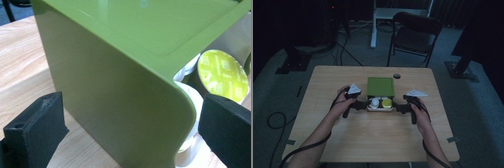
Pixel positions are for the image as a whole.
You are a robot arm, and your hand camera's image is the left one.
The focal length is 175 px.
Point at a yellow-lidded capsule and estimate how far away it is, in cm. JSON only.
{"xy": [223, 76], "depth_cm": 15.4}
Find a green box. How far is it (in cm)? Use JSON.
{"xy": [122, 100], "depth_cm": 10.5}
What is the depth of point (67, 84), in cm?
16.1
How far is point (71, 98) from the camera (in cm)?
17.4
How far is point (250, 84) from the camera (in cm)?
26.4
